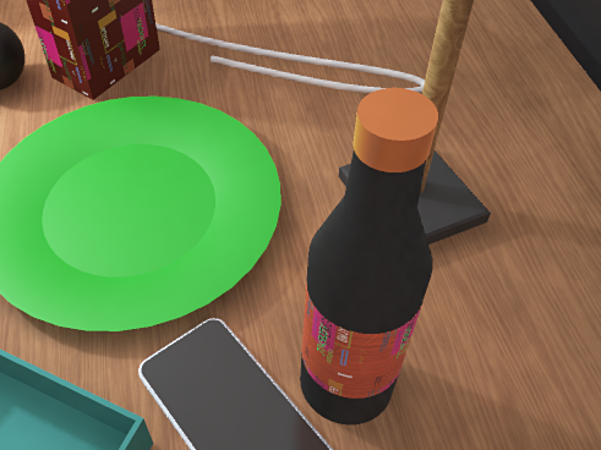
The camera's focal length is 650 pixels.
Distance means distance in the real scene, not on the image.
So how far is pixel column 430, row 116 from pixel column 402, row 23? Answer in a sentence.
Pixel column 402, row 23 lies at a distance from pixel column 430, row 116 of about 46.6 centimetres.

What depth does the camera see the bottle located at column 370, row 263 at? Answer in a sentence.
Relative to the camera, the bottle located at column 370, row 263 sits at a depth of 29.7 centimetres.

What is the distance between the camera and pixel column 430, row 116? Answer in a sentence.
From the viewpoint of this photo, pixel column 430, row 116 is 25.6 centimetres away.

